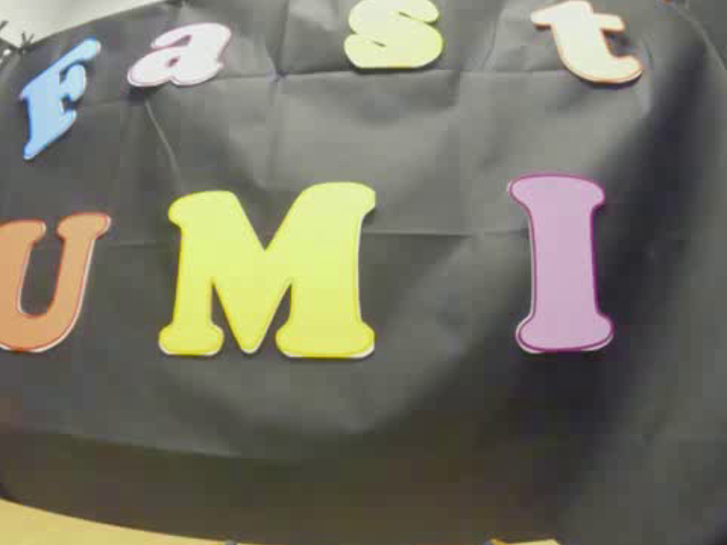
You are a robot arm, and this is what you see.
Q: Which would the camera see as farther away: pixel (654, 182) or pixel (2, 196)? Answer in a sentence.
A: In this photo, of pixel (654, 182) and pixel (2, 196), the more distant one is pixel (2, 196).
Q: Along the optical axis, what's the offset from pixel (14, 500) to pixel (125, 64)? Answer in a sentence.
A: Measured from the camera, pixel (125, 64) sits behind pixel (14, 500) by 29.6 centimeters.
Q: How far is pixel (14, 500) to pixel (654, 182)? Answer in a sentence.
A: Taking depth into account, pixel (14, 500) and pixel (654, 182) are 137.4 centimeters apart.
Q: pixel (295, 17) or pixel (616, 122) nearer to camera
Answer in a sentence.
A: In this photo, of pixel (295, 17) and pixel (616, 122), the one closer to the camera is pixel (616, 122).
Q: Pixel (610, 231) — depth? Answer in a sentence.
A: The distance between the lens and pixel (610, 231) is 69.9 centimeters.
